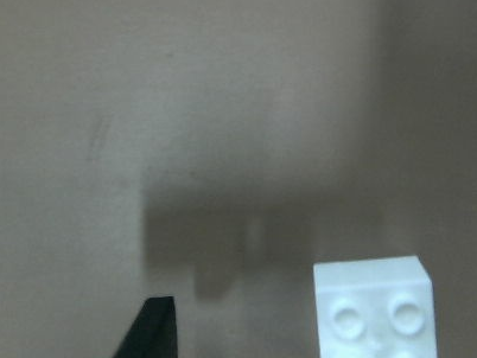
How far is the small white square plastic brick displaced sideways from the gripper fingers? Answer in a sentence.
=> With respect to the gripper tips, the lateral displacement of the small white square plastic brick is 0.008 m to the right.
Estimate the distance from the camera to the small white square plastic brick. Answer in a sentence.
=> In this image, the depth of the small white square plastic brick is roughly 0.152 m.
